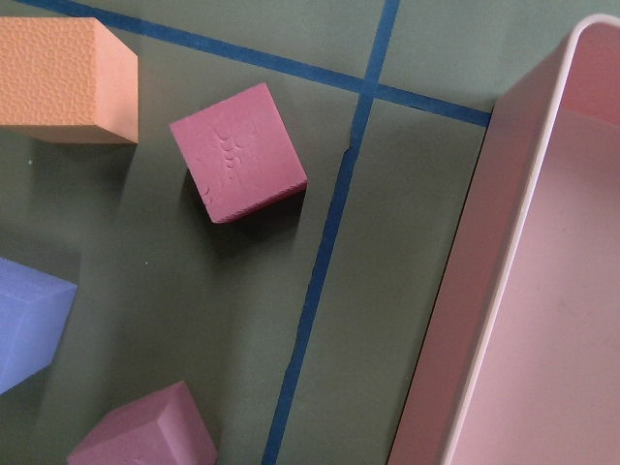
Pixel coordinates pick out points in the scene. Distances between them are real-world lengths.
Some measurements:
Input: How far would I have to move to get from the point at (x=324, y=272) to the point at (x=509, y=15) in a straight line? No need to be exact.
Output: That's roughly 8 in.
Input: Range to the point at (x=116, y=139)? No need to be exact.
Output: The point at (x=116, y=139) sits about 11 in away.
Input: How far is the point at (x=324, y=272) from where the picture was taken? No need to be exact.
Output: 12 in from the camera.
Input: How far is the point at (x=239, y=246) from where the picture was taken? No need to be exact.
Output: It's 12 in away.
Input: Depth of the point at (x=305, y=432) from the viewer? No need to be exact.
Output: About 12 in from the camera.
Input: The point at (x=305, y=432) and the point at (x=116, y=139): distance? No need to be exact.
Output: I get 9 in.
